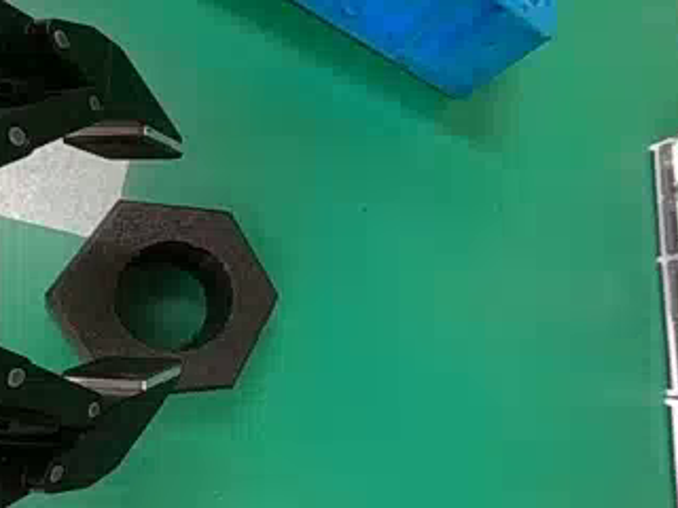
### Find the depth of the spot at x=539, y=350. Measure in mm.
397 millimeters or so.

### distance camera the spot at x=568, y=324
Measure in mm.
The spot at x=568, y=324 sits about 426 millimeters away.

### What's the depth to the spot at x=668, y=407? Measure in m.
Close to 0.488 meters.

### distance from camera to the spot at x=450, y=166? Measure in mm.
384 millimeters or so.

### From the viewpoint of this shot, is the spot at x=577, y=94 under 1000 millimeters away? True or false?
true

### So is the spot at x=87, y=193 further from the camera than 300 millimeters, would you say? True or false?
false

